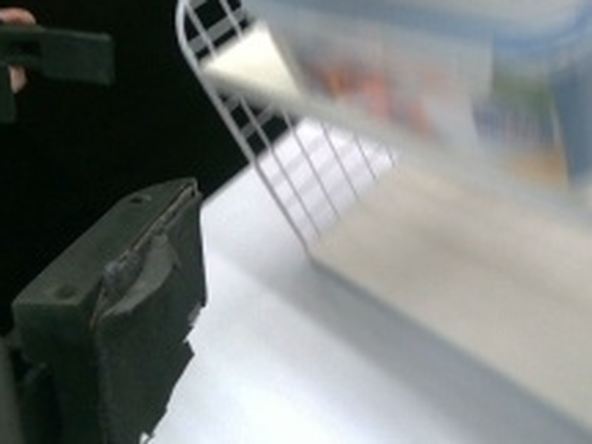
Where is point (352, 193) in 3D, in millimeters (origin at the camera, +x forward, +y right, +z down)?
(564, 54, -28)

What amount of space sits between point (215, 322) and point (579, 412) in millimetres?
307

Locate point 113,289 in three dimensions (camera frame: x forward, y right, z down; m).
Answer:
(0.074, -0.021, 0.008)

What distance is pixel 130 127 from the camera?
1298 millimetres

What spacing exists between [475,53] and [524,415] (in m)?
0.264

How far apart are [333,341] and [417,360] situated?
72 mm

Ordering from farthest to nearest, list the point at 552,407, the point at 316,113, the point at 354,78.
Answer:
the point at 552,407 > the point at 316,113 > the point at 354,78

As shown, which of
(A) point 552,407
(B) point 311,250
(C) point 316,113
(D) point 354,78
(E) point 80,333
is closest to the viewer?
(E) point 80,333

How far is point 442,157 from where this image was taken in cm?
24.1

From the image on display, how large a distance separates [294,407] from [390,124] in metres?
0.254

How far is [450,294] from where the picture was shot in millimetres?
425

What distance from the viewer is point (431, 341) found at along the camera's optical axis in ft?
1.386

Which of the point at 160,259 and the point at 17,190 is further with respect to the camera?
the point at 17,190

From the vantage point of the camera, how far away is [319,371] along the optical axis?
1.475ft

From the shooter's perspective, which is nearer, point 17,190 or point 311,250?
point 311,250

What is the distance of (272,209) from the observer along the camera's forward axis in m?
0.606

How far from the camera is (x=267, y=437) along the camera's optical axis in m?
0.431

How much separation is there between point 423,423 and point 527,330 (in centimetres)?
9.0

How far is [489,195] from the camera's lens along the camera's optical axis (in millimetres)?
473

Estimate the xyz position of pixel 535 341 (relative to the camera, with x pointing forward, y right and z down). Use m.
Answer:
(0.370, 0.153, 0.076)

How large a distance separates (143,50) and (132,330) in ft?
4.194

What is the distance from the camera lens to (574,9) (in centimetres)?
15.6

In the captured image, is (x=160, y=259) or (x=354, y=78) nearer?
(x=160, y=259)
